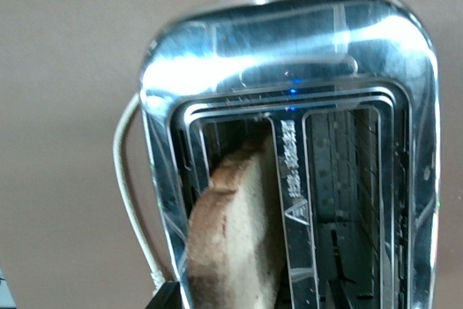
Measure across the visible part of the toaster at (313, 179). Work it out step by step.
True span ≈ 14.9 cm
Edge pixels: (156, 195), (440, 167)
Span in the image = √((440 − 156)² + (195 − 167)²) = 285 px
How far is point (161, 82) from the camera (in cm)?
16.4
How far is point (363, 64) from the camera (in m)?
0.154
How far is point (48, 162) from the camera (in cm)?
37.8
